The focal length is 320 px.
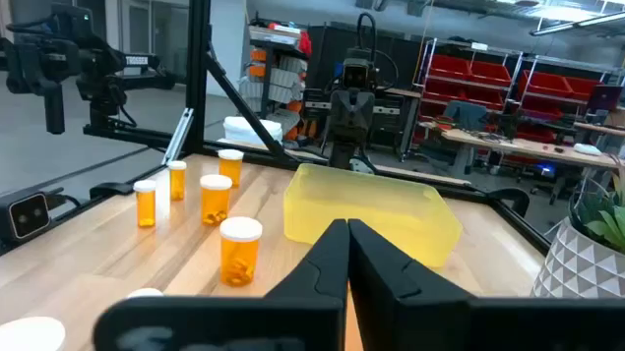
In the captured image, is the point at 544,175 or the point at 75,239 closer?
the point at 75,239

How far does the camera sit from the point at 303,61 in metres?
2.972

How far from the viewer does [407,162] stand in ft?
11.739

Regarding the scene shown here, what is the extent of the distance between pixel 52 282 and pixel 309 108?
447 millimetres

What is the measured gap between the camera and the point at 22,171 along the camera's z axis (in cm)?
238.1

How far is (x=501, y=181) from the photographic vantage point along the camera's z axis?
3818 mm

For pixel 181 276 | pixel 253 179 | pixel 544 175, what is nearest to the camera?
pixel 181 276

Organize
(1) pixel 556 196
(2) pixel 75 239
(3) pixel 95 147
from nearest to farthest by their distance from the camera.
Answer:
(2) pixel 75 239 < (3) pixel 95 147 < (1) pixel 556 196

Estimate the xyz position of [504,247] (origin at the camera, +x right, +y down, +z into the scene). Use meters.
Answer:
(0.335, 0.125, 0.549)

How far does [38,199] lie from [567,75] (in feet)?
16.987

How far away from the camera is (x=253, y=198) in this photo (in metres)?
0.582

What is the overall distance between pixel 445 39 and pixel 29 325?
4.653m

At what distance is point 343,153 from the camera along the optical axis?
73.4cm

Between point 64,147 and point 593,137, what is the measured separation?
5.317 m

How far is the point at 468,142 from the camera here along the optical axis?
82.19 inches

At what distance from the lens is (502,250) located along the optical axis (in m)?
0.537

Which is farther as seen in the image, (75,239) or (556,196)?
(556,196)

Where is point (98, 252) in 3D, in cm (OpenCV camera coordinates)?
(-25.2, 9.1, 37.3)

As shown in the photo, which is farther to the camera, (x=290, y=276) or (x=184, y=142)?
(x=184, y=142)

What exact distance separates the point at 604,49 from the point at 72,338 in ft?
19.186

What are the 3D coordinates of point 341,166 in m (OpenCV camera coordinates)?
(0.066, -0.020, 0.739)

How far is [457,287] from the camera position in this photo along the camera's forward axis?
61 millimetres

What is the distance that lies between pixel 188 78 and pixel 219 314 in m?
0.771
